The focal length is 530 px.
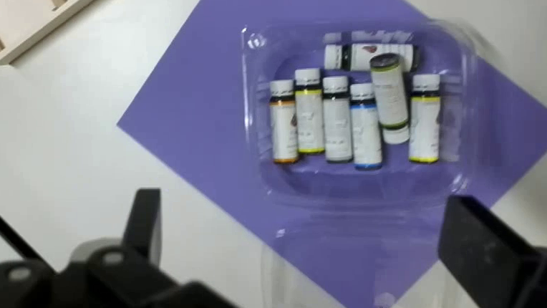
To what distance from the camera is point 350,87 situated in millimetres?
485

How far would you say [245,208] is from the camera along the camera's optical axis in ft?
1.72

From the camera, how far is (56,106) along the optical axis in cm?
52.6

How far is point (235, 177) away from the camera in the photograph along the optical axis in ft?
1.71

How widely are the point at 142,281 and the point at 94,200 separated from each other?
0.47 m

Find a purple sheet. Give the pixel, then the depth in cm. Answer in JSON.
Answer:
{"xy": [203, 85], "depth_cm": 50.8}

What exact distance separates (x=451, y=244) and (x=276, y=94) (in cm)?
33.7

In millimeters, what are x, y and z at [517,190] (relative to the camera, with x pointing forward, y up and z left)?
(503, -33, -215)

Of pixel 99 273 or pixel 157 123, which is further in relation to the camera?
pixel 157 123

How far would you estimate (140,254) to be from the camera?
120 mm

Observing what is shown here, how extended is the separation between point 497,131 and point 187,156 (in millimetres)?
285

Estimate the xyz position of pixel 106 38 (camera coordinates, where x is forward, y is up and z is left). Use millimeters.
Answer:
(508, 116, 167)

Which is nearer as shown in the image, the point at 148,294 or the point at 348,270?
the point at 148,294

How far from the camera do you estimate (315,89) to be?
0.48 meters

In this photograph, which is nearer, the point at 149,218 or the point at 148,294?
the point at 148,294

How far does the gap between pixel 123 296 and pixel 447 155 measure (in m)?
0.44

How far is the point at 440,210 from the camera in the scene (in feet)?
1.68

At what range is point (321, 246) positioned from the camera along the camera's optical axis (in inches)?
20.70
